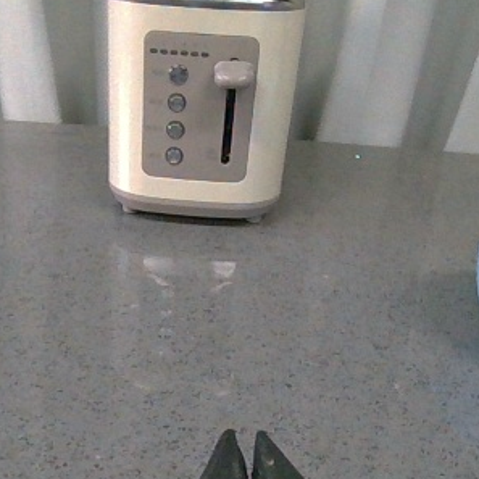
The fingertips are 152 millimetres off the countertop.
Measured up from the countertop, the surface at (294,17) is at 169 millimetres.
